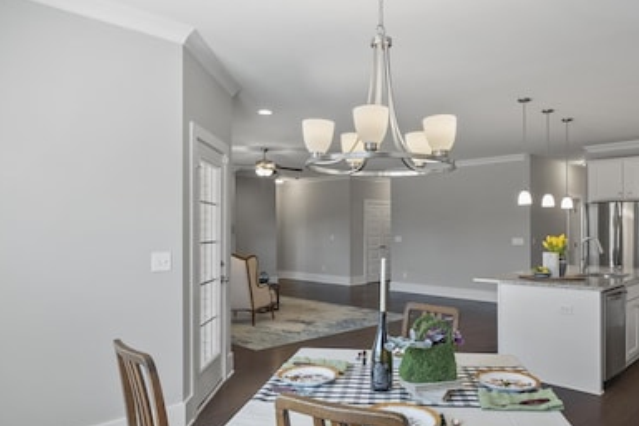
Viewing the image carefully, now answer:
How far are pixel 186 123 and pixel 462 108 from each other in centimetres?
301

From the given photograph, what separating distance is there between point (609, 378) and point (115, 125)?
4.29 meters

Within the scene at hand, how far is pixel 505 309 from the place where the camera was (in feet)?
14.1

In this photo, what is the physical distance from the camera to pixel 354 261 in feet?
35.3

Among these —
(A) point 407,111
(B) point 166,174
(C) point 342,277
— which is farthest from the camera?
(C) point 342,277

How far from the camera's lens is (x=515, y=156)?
809 cm

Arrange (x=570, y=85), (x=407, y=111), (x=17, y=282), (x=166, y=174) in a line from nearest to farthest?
(x=17, y=282) < (x=166, y=174) < (x=570, y=85) < (x=407, y=111)

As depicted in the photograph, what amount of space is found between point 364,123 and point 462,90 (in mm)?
2820

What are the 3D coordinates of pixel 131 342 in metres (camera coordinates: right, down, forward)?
(-1.11, 0.78, 3.02)

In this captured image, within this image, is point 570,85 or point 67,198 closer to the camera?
point 67,198

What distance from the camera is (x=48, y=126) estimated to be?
2.80 meters

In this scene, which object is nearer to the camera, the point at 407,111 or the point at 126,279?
the point at 126,279

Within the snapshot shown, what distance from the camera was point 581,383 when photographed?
12.4 ft

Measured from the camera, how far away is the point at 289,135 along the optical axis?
6735mm

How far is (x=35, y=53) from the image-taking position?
2.79 m

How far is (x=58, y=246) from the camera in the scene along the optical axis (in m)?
2.81

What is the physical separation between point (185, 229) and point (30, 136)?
0.99 meters

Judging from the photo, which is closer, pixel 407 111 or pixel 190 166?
pixel 190 166

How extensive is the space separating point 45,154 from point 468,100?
144 inches

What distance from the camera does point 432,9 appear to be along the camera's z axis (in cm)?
285

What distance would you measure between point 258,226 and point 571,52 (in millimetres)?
8594

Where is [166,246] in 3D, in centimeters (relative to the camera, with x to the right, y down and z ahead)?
(-95, 22, 318)

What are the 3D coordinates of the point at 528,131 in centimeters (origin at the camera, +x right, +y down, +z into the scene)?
(278, -107, 625)
